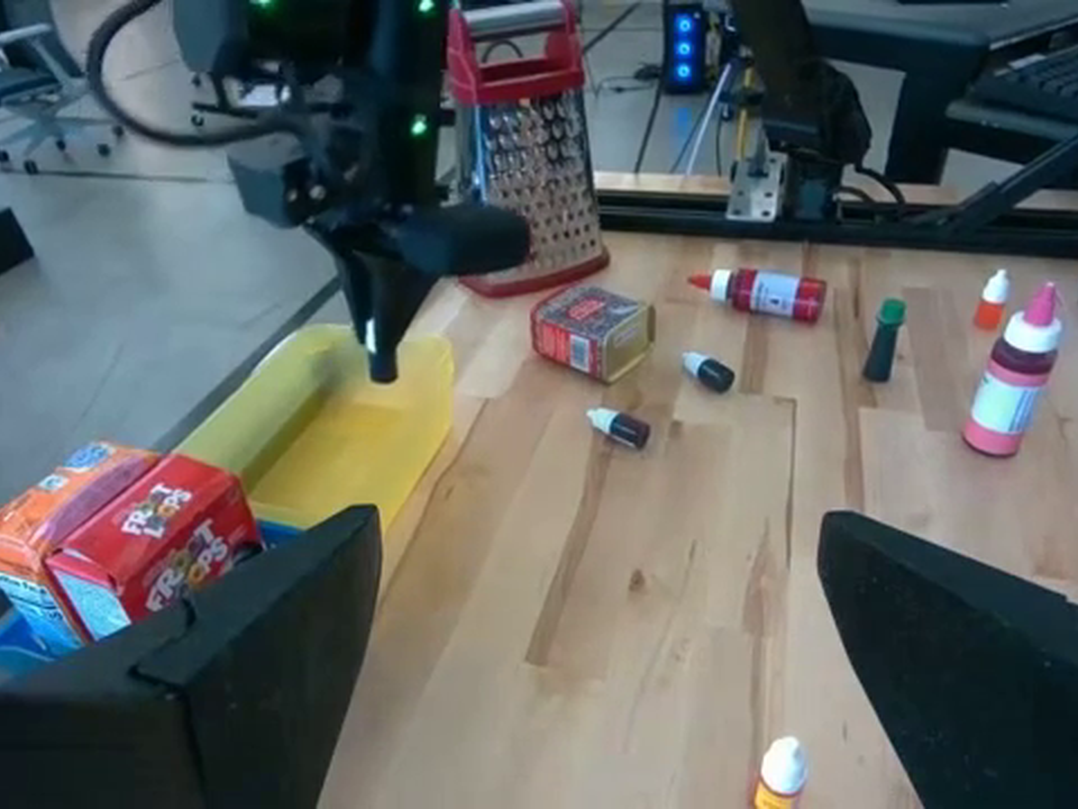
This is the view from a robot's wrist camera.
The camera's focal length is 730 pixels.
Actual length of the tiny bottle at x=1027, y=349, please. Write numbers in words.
Ten centimetres.
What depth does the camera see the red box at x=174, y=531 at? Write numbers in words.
Thirty-one centimetres.
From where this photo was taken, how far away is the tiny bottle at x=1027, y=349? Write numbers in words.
Thirty-nine centimetres.
